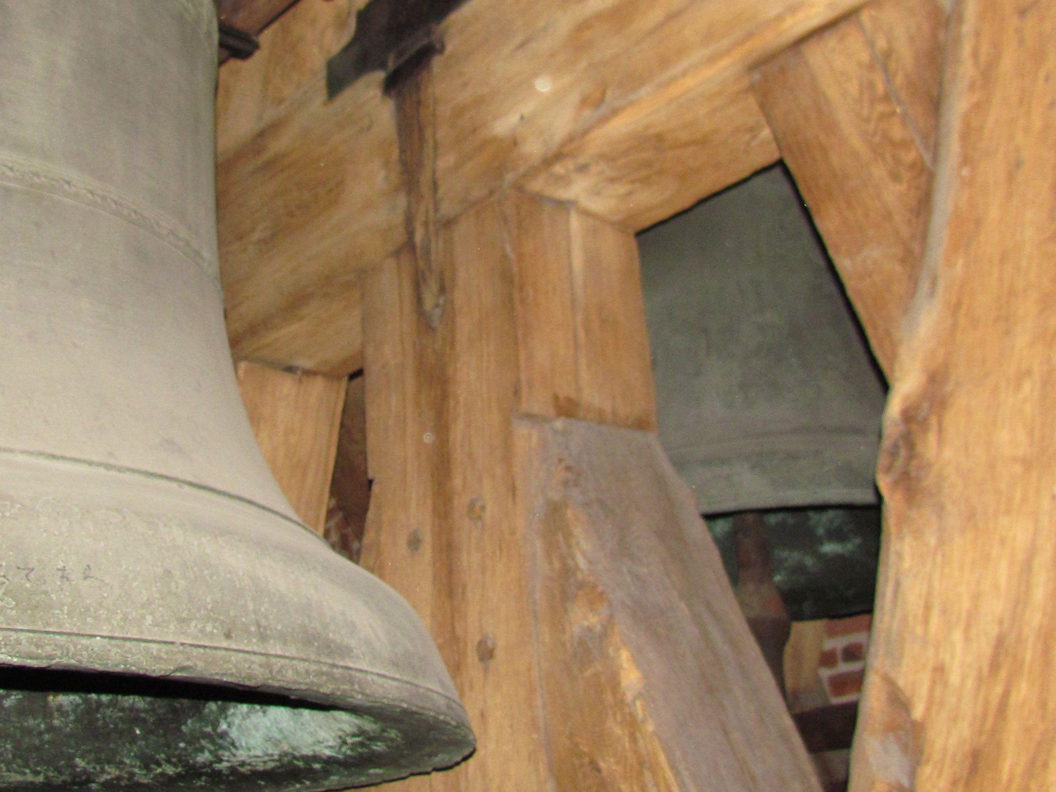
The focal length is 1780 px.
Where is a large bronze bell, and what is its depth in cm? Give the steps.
Location: (757, 357)
Edges: (714, 197), (796, 504)
Span in the image = sqrt((796 - 714)^2 + (504 - 197)^2) = 318 px
Actual span ≈ 53.6 cm
Depth = focal length * actual span / span in the image = 1780 * 53.6 / 318 = 300.0 cm
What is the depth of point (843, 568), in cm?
348.4
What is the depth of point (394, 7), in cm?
286.6
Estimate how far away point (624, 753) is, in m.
2.16
